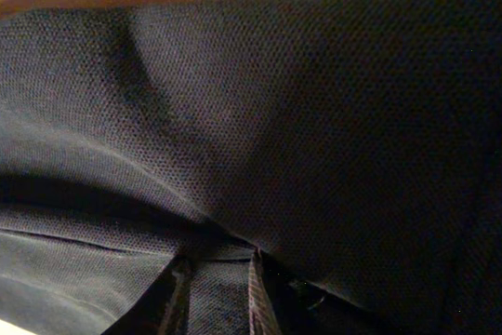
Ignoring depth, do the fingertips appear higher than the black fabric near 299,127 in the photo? No.
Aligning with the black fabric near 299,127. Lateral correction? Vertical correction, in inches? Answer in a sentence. You point straight at the black fabric near 299,127 after moving 0.7 inches right and 2.0 inches up.
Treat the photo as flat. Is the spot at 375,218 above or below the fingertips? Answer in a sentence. In the photo, the spot at 375,218 is above the fingertips.
